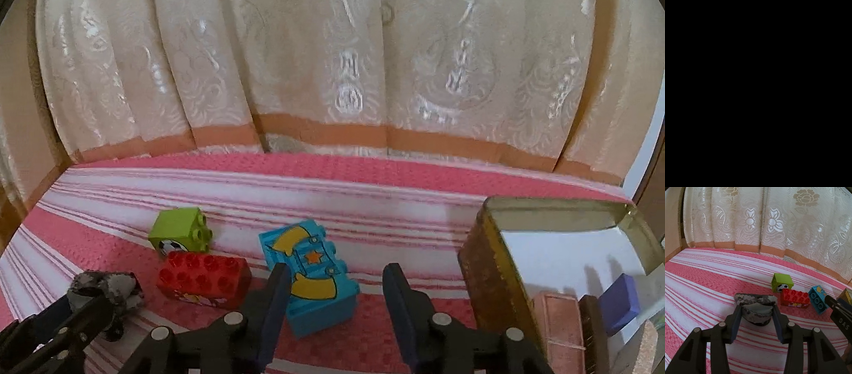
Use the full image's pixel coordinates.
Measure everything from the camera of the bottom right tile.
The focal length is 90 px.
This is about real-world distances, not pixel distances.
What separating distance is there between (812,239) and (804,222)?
0.221 ft

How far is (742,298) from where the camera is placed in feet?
0.409

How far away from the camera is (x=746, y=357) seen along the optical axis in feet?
0.286

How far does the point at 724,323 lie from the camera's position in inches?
2.84

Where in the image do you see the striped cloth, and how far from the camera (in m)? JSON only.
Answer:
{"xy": [701, 287], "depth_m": 0.166}

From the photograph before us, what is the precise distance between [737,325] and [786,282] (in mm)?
128

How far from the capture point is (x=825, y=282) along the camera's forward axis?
265 millimetres

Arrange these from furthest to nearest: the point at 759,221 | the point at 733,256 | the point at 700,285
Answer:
the point at 733,256
the point at 759,221
the point at 700,285

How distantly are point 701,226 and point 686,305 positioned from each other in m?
0.312

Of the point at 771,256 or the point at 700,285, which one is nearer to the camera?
the point at 700,285

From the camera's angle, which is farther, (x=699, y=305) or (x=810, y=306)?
(x=810, y=306)

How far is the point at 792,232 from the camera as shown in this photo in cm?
26.6

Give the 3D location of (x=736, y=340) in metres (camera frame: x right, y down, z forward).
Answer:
(-0.032, 0.088, 0.104)

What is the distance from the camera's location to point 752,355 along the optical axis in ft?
0.299

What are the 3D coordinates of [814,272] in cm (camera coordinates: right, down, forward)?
(22.3, -3.3, 29.9)

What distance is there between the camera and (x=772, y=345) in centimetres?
10.6

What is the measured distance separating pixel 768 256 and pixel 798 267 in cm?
12.0

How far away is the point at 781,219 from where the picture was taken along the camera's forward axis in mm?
214

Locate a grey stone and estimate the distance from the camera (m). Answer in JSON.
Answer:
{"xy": [755, 308], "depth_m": 0.108}
